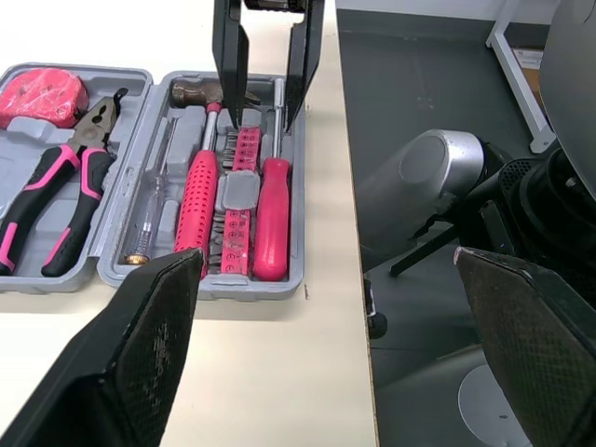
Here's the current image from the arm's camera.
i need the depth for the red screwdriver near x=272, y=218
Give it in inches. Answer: The z-distance from the camera to the red screwdriver near x=272, y=218 is 9.2 inches.
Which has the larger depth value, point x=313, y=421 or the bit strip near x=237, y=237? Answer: Comparing the bit strip near x=237, y=237 and point x=313, y=421, the more distant object is the bit strip near x=237, y=237.
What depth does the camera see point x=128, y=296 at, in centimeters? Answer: Measured from the camera, point x=128, y=296 is 6.8 centimeters away.
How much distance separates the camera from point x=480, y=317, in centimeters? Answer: Point x=480, y=317 has a depth from the camera of 9.0 centimeters.
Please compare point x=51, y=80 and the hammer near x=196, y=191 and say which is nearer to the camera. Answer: Of point x=51, y=80 and the hammer near x=196, y=191, the one in front from the camera's view is the hammer near x=196, y=191.
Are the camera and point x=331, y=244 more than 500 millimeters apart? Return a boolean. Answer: False
